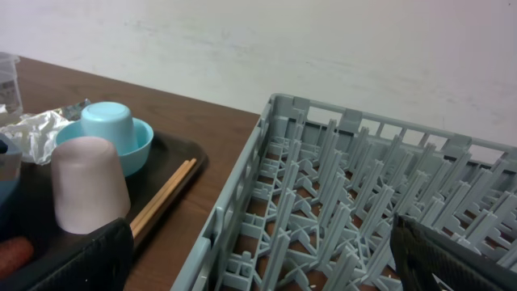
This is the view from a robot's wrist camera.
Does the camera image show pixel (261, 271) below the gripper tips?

yes

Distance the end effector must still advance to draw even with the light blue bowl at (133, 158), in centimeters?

22.6

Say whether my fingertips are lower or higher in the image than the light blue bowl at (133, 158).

lower

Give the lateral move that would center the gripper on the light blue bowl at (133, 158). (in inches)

left 6.3

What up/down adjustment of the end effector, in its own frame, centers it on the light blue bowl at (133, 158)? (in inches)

down 3.4

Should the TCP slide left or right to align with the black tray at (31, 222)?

left

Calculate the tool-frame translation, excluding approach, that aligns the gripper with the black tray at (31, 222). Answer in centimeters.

left 23.7, then down 11.7

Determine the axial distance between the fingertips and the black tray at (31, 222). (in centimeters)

14.1

